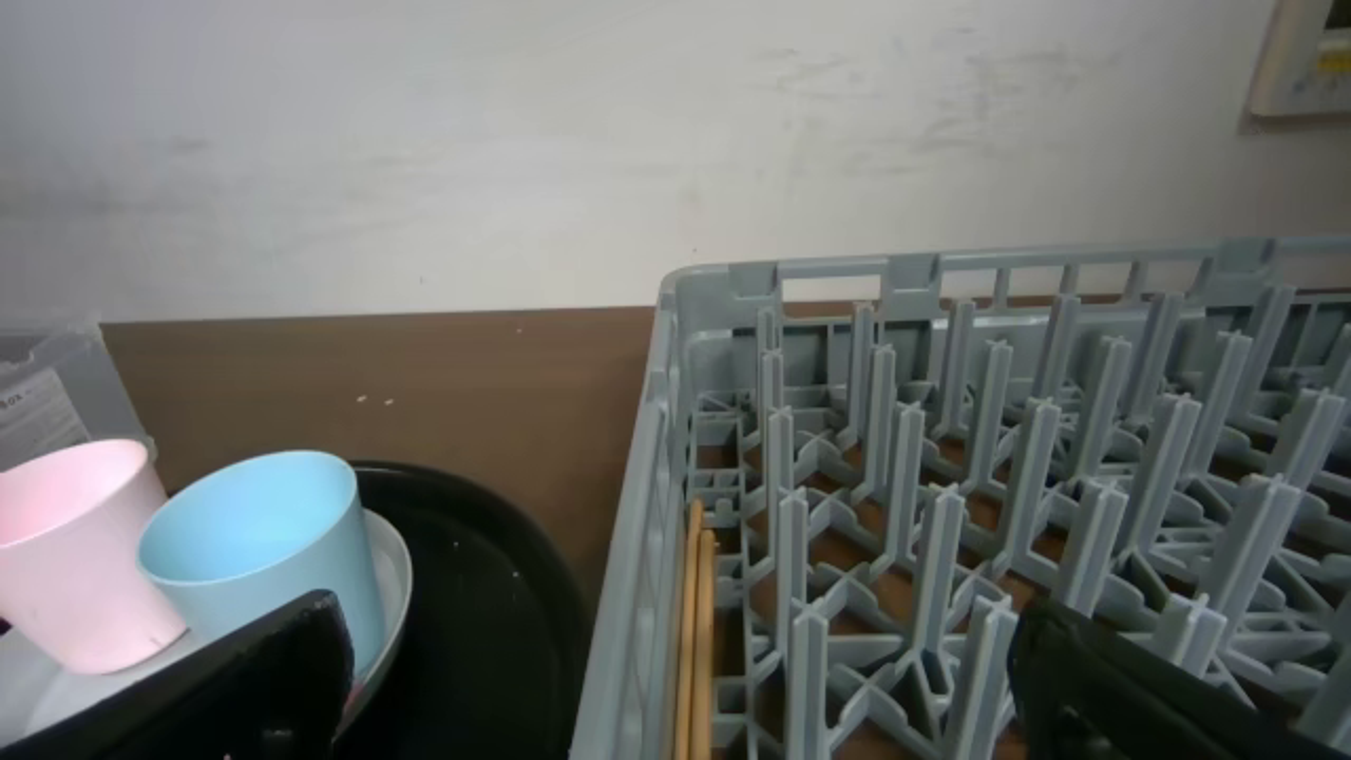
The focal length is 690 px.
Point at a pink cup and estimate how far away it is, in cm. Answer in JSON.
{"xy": [110, 630], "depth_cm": 28.3}
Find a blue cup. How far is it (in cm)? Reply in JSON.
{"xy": [256, 539], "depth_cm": 28.4}
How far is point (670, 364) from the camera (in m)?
0.334
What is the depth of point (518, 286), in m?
0.646
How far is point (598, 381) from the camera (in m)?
0.519
